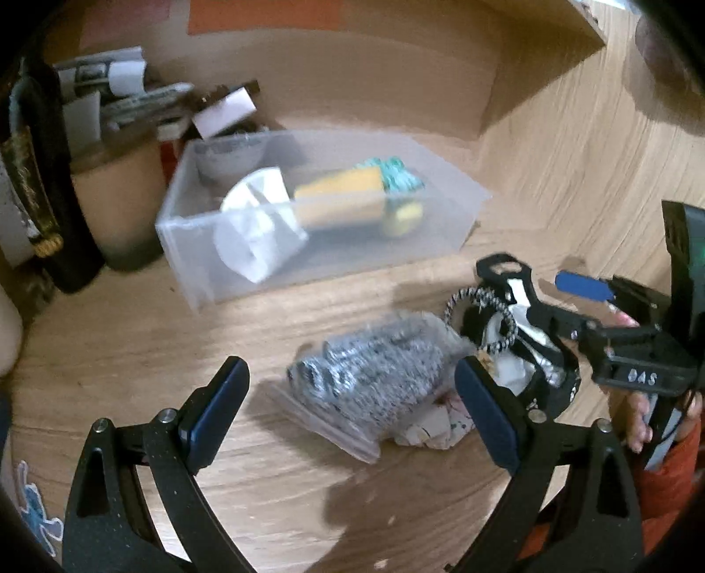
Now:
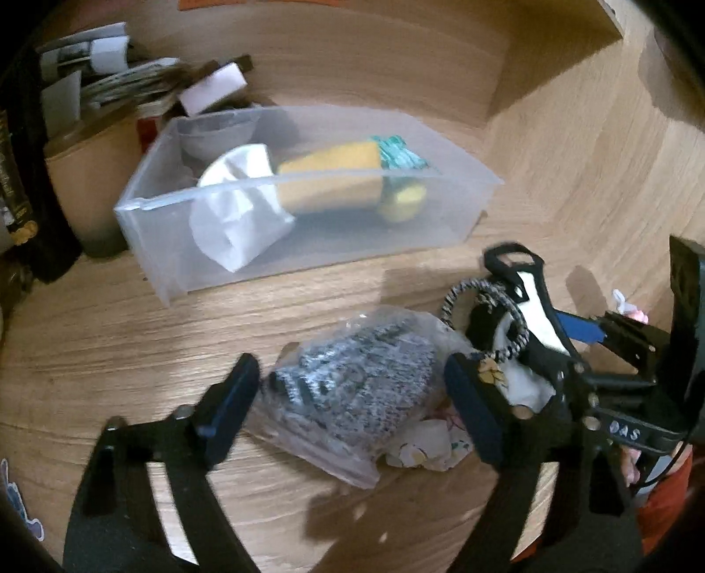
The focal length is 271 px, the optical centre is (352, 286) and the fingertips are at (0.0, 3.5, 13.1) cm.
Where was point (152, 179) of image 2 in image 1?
[180, 200]
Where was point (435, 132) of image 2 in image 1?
[430, 152]
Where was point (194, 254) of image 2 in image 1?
[221, 268]
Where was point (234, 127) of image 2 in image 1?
[245, 149]
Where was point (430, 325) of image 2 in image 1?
[433, 326]
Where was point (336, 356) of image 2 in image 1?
[356, 353]
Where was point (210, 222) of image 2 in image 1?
[236, 239]
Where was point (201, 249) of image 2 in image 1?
[227, 263]
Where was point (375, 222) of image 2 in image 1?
[379, 237]
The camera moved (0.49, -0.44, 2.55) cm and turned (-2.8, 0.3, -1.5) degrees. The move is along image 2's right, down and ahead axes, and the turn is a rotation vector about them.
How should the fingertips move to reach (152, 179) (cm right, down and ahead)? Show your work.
In image 1: (180, 200)
Lens distortion: too large to triangulate
Depth by eye ≈ 12.1 cm
Right of the camera ≈ -12.2 cm
Down from the camera ≈ -6.5 cm
From the fingertips = (right, down, depth) - fingertips = (-12.2, -6.5, 12.1) - (0.0, 3.5, 13.1) = (-12.2, -10.0, -1.0) cm
Between the fingers? no
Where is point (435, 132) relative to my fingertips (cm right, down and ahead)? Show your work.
In image 1: (430, 152)
Lens distortion: too large to triangulate
Depth by eye ≈ 23.2 cm
Right of the camera ≈ 8.3 cm
Down from the camera ≈ -15.5 cm
From the fingertips = (right, down, depth) - fingertips = (8.3, -15.5, 23.2) - (0.0, 3.5, 13.1) = (8.3, -19.0, 10.1) cm
Between the fingers? no
